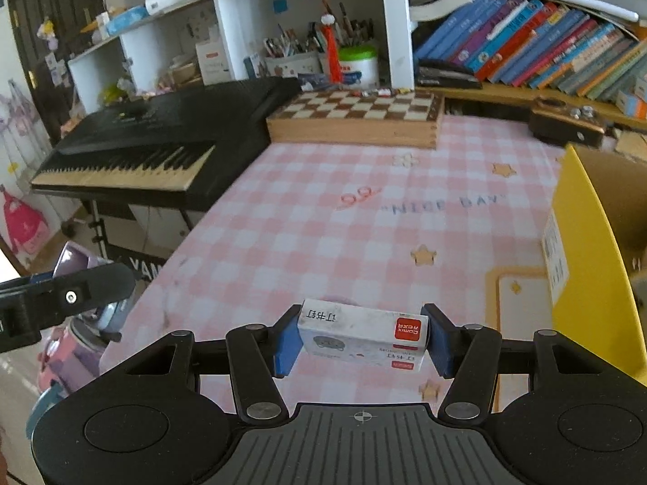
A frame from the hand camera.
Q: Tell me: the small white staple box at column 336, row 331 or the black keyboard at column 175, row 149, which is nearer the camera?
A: the small white staple box
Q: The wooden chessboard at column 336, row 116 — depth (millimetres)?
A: around 514 mm
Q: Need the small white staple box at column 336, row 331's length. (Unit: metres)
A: around 0.047 m
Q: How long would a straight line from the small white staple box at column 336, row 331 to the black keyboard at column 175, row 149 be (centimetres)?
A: around 61.2 cm
